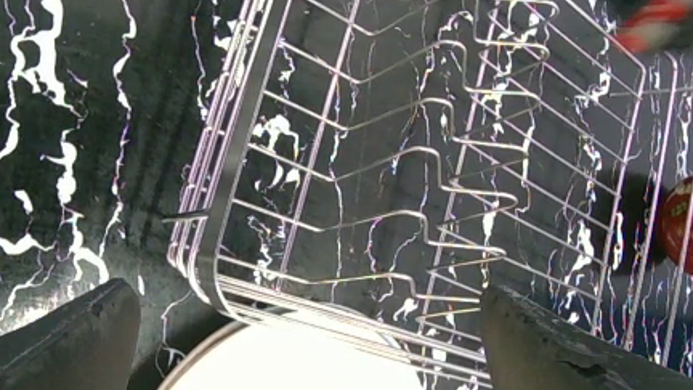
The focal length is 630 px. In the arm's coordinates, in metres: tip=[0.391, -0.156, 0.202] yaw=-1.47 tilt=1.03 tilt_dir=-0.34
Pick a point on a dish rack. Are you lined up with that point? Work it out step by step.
Dish rack: pixel (446, 119)
Going straight down, the gripper lands at: (91, 263)
Error right in the picture ≈ 0.241 m
Error up in the picture ≈ 0.096 m
Picture right, in the arm's axes = (cos(yaw), sin(yaw)) = (cos(-1.47), sin(-1.47)) = (0.101, -0.995)
Picture up, in the arm's axes = (-sin(yaw), cos(yaw)) = (0.995, 0.101)
Move = error right × picture right + error up × picture up = 0.241 × (0.101, -0.995) + 0.096 × (0.995, 0.101) = (0.120, -0.230) m
Goal = tip + move = (0.391, -0.156) + (0.120, -0.230) = (0.511, -0.386) m
Distance to move = √(0.120² + (-0.230)²) = 0.259 m
Lined up (within 0.02 m)? 0.259 ≥ 0.02, so no
